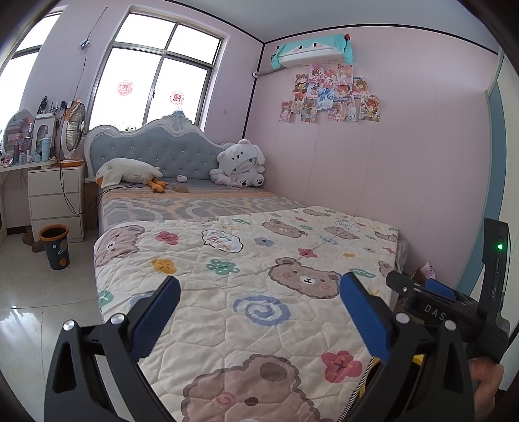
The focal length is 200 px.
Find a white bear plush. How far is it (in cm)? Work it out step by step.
Location: (238, 164)
Opposite edges: (218, 163), (264, 163)
Size in pixels = 264 − 218 = 46 px
Real size ≈ 56.7 cm
Distance = focal length × real size / size in pixels = 200 × 56.7 / 46 = 246.5 cm
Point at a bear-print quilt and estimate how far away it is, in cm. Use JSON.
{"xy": [246, 259], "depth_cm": 62.2}
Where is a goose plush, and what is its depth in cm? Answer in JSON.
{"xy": [126, 171], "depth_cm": 143.9}
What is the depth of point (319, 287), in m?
0.532
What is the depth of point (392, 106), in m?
1.321
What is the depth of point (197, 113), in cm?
228.1
